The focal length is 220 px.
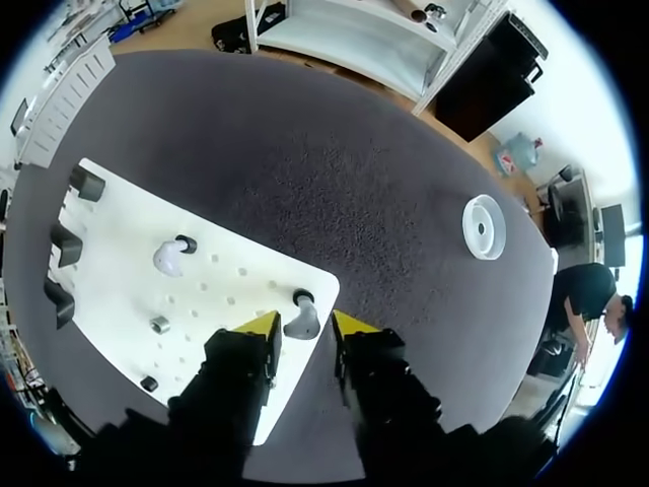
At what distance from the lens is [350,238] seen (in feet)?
0.47

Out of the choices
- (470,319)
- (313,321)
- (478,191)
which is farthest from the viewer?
(478,191)

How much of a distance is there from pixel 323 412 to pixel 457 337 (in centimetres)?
13.0

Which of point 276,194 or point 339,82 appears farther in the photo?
point 339,82

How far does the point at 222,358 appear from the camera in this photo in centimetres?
6.7

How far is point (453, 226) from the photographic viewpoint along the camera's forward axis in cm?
15.6

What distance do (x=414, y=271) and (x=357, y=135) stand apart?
11.5 cm

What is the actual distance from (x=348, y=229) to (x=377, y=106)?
0.405ft

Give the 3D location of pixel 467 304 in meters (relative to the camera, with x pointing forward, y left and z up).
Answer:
(0.148, -0.140, -0.061)

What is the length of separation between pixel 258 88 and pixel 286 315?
18.6 centimetres

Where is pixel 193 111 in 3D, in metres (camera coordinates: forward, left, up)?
(0.145, 0.105, 0.112)

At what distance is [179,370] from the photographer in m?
0.11

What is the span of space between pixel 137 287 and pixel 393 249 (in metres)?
0.19

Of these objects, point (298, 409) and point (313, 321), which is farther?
point (298, 409)

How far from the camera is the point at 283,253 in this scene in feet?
0.45

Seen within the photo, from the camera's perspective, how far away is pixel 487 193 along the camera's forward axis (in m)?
0.17

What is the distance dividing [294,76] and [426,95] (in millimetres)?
1160

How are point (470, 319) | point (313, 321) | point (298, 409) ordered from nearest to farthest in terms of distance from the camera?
point (313, 321) < point (298, 409) < point (470, 319)

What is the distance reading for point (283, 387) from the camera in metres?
0.12

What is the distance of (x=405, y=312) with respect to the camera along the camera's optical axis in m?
0.14

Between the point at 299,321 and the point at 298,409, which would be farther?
the point at 298,409

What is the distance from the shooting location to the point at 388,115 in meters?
0.17

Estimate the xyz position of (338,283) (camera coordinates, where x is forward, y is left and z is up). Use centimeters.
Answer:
(13.3, -1.7, -3.0)
